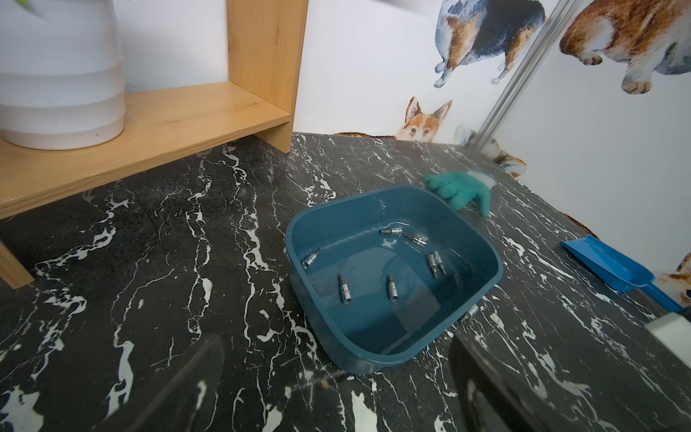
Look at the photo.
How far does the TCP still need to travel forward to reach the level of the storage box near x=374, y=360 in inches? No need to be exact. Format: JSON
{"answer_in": 2}
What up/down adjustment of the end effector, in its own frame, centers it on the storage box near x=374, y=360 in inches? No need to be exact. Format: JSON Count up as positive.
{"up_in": -3}
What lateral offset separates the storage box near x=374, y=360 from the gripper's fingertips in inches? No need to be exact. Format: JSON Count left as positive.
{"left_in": -1}
